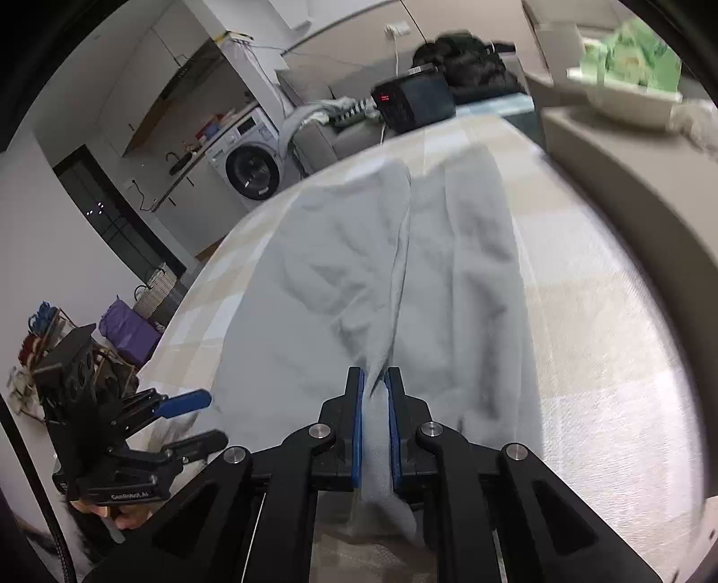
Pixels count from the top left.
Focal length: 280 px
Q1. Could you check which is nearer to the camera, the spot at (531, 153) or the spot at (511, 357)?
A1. The spot at (511, 357) is the nearer one.

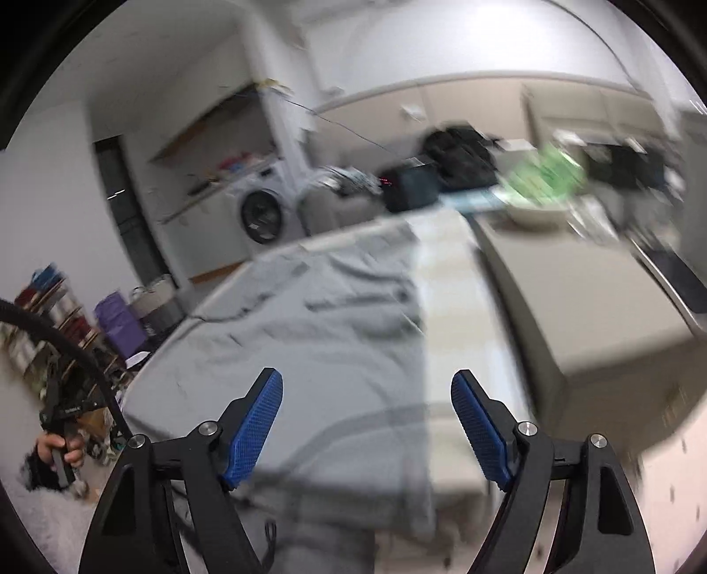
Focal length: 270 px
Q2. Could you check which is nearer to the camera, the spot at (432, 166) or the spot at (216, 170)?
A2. The spot at (432, 166) is the nearer one.

